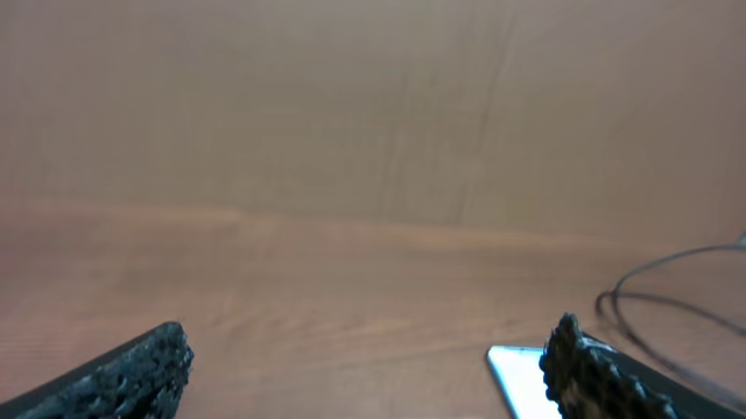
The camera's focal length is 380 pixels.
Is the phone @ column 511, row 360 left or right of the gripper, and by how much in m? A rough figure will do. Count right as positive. 0.14
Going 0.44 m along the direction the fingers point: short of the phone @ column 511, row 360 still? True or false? False
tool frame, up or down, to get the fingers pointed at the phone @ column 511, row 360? down
